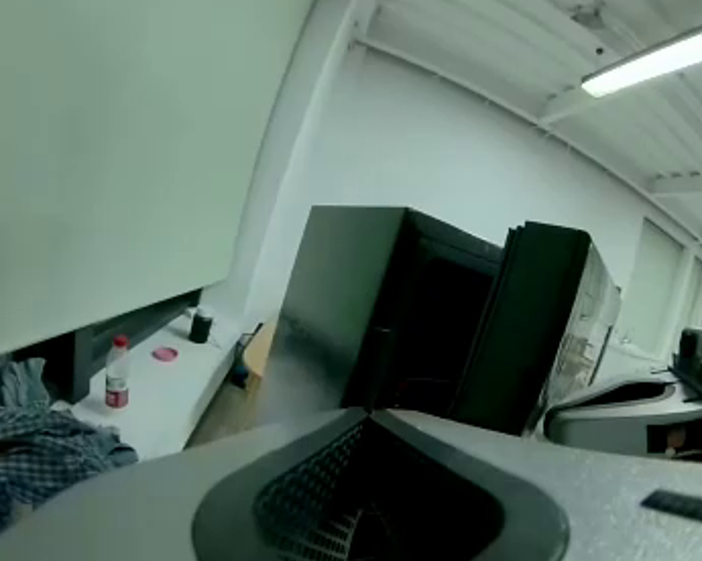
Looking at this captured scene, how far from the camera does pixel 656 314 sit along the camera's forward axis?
129.26 inches

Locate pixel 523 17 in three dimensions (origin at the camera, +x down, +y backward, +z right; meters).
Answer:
(-1.861, -1.533, 1.206)

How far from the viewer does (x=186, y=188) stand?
0.91 m

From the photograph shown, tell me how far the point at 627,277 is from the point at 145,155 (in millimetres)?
4710

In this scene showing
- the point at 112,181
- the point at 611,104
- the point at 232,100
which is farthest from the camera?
the point at 611,104

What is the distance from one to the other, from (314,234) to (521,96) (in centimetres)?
312.2

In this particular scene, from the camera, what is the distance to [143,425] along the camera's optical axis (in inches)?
27.30

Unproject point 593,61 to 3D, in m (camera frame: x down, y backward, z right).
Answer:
(-1.660, -1.607, 1.839)

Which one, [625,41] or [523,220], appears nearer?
[625,41]

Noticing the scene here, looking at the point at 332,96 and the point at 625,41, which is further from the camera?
the point at 332,96

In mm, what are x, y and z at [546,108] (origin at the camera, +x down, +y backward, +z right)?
(-1672, -2397, 1900)

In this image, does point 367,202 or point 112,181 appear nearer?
point 112,181

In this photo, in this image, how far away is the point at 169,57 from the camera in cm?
57.3

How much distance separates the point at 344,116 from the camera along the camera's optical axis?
95.99 inches

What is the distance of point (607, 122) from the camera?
7.319 ft

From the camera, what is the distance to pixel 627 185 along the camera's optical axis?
9.379 feet

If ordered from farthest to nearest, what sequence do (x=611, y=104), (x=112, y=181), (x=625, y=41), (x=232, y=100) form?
(x=611, y=104) → (x=625, y=41) → (x=232, y=100) → (x=112, y=181)

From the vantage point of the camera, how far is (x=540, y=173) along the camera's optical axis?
2.71 meters

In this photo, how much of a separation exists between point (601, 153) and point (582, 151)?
336 millimetres

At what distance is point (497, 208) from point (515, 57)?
1.39 m

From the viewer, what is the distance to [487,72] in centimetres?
237.2

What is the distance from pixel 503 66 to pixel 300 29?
194.2 cm

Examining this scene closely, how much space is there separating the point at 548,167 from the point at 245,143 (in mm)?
2975
